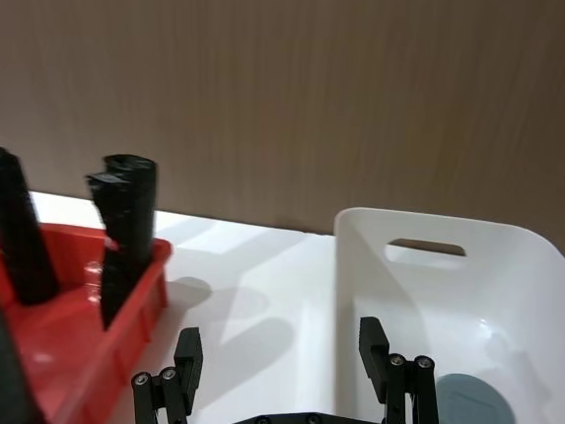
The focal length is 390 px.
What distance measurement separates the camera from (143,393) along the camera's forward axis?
129 millimetres

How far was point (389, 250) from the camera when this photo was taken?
1.694 feet

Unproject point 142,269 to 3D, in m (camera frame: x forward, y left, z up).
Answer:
(0.352, 0.129, -0.053)

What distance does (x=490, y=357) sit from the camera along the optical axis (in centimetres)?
37.6

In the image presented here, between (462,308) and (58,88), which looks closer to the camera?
(462,308)

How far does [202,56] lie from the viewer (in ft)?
1.461

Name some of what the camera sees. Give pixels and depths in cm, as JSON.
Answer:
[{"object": "white box", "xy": [510, 270], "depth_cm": 38.2}]

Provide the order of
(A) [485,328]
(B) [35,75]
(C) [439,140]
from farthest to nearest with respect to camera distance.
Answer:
(B) [35,75], (C) [439,140], (A) [485,328]

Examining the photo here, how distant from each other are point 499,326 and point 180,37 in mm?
463

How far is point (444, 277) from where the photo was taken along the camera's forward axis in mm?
406

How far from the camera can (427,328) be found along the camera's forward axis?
40.5 centimetres

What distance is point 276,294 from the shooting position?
43.6 cm

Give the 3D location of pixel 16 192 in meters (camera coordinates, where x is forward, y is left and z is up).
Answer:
(0.332, 0.234, 0.017)

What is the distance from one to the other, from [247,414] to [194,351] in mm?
204

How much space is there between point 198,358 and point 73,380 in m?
0.245

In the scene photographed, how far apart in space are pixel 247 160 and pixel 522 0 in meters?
0.329

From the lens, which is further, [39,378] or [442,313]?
[442,313]

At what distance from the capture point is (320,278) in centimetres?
46.3
